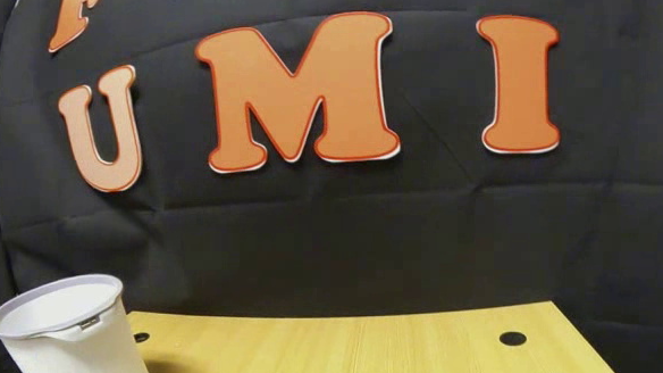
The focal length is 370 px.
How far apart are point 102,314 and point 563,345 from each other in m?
0.700

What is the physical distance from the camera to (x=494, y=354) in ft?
1.687

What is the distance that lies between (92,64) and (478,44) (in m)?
0.776

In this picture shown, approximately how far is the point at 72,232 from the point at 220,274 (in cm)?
43.0

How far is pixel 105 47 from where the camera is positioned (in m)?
0.658

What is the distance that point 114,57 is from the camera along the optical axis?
2.164 ft

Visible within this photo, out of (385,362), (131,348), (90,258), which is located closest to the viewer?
(131,348)

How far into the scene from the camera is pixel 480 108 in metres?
0.601

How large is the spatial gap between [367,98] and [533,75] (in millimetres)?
298

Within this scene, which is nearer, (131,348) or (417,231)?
(131,348)

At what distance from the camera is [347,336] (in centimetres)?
64.0

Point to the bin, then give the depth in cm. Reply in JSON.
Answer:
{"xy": [77, 354], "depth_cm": 30.0}

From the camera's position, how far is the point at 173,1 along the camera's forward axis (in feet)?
2.051

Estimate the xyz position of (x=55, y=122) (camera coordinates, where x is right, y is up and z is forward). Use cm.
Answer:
(-66.2, 21.9, 71.0)

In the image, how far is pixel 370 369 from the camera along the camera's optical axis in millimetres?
522

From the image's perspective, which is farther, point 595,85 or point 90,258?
point 90,258

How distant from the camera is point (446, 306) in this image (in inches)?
27.13

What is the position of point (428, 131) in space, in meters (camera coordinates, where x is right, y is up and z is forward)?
(0.163, 0.112, 0.623)
